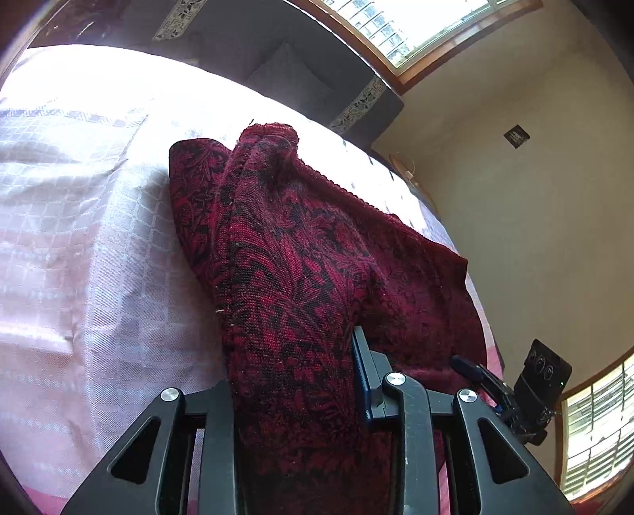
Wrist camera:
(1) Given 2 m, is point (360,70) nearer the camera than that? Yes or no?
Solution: Yes.
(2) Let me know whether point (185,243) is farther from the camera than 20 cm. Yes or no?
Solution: No.
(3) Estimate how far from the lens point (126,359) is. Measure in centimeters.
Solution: 7.2 cm.
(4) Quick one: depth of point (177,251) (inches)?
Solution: 4.7 in.
